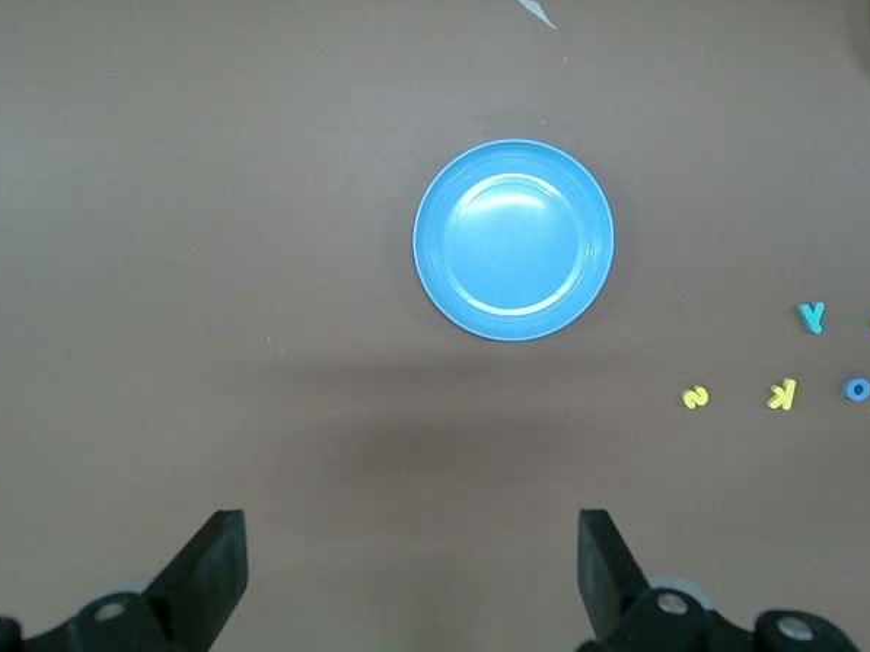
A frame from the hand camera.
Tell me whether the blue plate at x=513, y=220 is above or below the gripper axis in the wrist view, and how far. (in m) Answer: up 0.114 m
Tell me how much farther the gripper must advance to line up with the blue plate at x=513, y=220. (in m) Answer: 0.417 m
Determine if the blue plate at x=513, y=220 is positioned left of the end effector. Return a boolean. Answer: false
